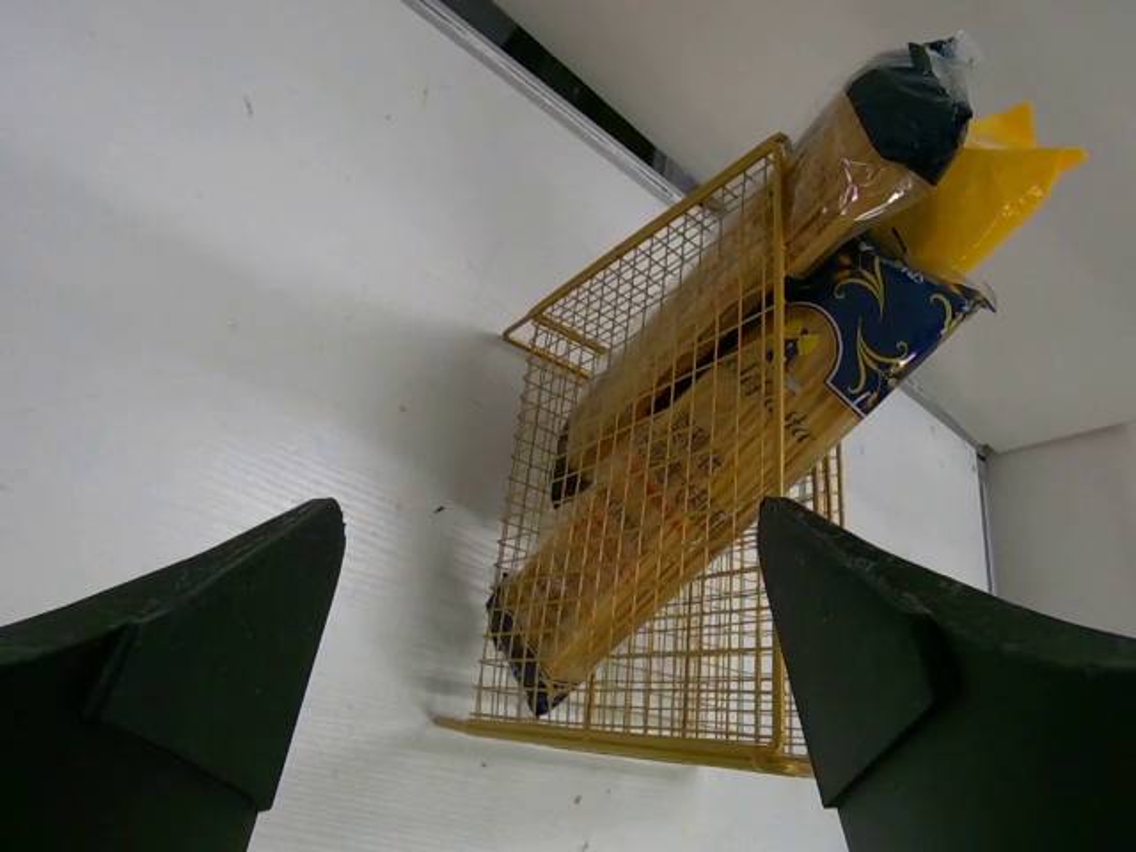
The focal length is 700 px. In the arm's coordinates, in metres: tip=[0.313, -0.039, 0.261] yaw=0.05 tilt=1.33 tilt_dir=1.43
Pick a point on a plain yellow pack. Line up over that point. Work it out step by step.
Plain yellow pack: pixel (1000, 178)
Going straight down, the gripper lands at: (254, 621)
Error right in the picture ≈ 0.202 m
Error up in the picture ≈ 0.166 m
Picture right, in the arm's axes = (cos(yaw), sin(yaw)) = (cos(0.05), sin(0.05)) = (0.999, 0.050)
Picture up, in the arm's axes = (-sin(yaw), cos(yaw)) = (-0.050, 0.999)
Move = error right · picture right + error up · picture up = 0.202 · (0.999, 0.050) + 0.166 · (-0.050, 0.999) = (0.193, 0.176) m
New position = tip + move = (0.313, -0.039) + (0.193, 0.176) = (0.506, 0.137) m
Distance to move = √(0.193² + 0.176²) = 0.261 m
Lined up before moving (within 0.02 m)? 0.261 ≥ 0.02, so no
